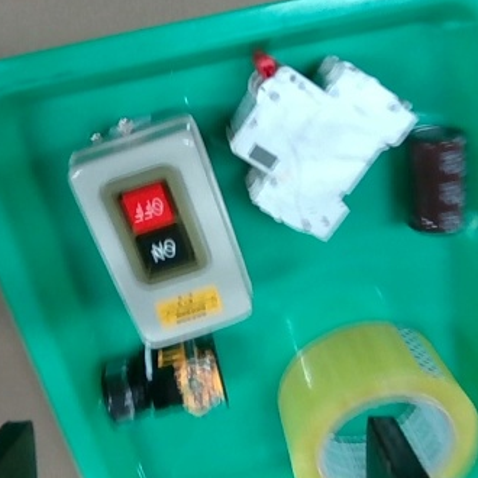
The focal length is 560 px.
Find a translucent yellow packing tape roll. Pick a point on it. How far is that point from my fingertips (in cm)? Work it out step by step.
Where the fingertips would meet: pixel (203, 430), depth ≈ 16.4 cm
Translucent yellow packing tape roll: pixel (365, 370), depth ≈ 30.8 cm
Forward = object depth − fingertip depth = 30.8 − 16.4 = 14.4 cm
Right of the fingertips ≈ 8.0 cm
Down from the fingertips ≈ 2.1 cm
Straight-line distance = √(forward² + right² + down²) = √(14.4² + 8.0² + 2.1²) = 16.6 cm
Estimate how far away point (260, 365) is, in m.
0.346
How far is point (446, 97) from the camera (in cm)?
28.8
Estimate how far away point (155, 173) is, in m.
0.237
